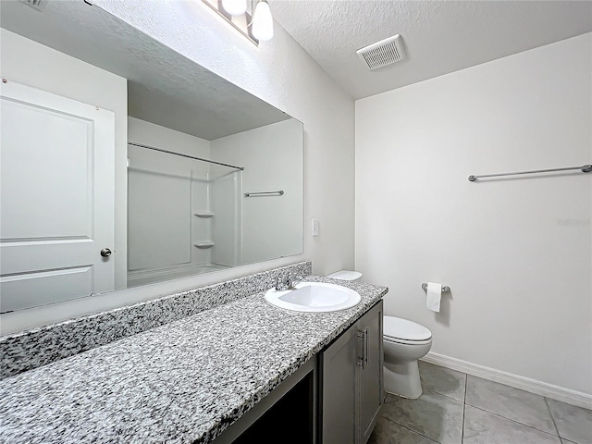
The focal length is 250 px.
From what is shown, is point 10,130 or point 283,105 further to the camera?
point 283,105

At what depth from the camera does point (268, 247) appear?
1.47 metres

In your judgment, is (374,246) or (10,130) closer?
(10,130)

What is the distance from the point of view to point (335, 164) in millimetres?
2141

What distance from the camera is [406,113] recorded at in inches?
87.8

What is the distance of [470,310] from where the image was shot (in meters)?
1.96

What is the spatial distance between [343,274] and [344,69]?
1.62 meters

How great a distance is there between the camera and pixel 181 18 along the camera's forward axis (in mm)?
1009

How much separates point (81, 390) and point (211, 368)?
27 cm

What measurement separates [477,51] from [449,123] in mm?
483

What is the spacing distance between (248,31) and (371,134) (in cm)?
149

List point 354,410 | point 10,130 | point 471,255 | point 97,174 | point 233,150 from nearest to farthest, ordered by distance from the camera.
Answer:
1. point 10,130
2. point 97,174
3. point 354,410
4. point 233,150
5. point 471,255

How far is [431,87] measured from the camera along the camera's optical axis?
211 centimetres

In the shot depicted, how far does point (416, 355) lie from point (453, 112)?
6.03ft

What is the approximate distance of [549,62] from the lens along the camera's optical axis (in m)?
1.69

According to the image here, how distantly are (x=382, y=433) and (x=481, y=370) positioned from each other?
106cm

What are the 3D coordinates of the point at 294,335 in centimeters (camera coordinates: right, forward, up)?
(0, 82, -37)

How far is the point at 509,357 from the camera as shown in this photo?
5.98 feet

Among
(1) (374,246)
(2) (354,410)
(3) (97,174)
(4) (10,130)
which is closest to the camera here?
(4) (10,130)

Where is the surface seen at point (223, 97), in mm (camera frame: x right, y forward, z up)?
(-345, 1207, 592)

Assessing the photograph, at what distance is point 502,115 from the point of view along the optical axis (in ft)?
6.04

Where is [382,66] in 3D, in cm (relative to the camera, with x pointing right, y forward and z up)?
(65, 192, 118)
